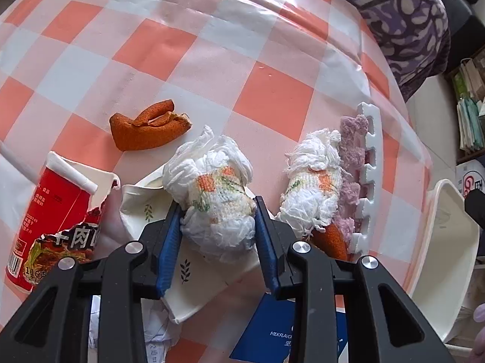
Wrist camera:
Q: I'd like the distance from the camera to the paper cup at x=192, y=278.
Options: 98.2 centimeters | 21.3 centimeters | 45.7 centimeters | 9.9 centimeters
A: 9.9 centimeters
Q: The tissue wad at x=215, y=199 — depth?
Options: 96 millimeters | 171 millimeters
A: 96 millimeters
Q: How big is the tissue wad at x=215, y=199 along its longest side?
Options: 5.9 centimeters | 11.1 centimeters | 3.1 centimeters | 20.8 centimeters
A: 5.9 centimeters
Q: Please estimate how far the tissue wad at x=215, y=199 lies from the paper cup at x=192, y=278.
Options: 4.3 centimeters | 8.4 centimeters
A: 4.3 centimeters
